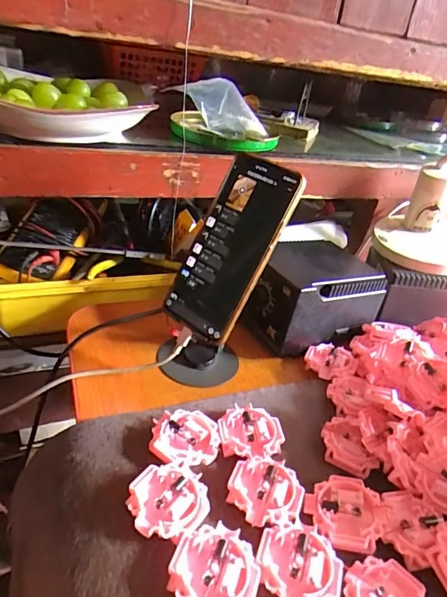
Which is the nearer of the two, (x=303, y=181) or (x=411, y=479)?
(x=411, y=479)

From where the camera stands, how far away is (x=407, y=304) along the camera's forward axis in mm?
531

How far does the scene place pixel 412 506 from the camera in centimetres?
32.4

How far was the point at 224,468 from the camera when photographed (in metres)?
0.340

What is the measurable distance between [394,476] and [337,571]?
0.293 ft

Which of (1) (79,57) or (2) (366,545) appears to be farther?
(1) (79,57)

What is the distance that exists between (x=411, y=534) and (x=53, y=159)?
0.423 metres

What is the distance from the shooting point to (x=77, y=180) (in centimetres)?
42.4

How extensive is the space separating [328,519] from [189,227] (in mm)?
379

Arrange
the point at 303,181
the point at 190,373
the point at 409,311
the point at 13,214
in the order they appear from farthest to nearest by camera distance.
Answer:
the point at 13,214, the point at 409,311, the point at 190,373, the point at 303,181

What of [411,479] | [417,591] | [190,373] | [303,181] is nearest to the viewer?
[417,591]

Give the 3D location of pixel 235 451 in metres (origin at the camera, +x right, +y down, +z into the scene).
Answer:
(0.009, 0.120, 0.343)

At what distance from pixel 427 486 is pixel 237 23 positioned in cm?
47.5

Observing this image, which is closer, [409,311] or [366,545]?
[366,545]

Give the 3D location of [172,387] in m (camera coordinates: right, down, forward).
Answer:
(-0.049, 0.085, 0.415)

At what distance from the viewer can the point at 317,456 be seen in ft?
1.200

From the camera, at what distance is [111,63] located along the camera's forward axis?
2.293 ft

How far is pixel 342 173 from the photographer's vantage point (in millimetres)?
561

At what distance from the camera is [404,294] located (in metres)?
0.526

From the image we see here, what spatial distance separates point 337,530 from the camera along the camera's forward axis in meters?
0.297

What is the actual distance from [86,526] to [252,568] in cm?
11.1

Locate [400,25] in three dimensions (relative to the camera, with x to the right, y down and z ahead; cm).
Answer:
(20.2, -31.2, 49.9)

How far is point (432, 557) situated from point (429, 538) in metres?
0.014
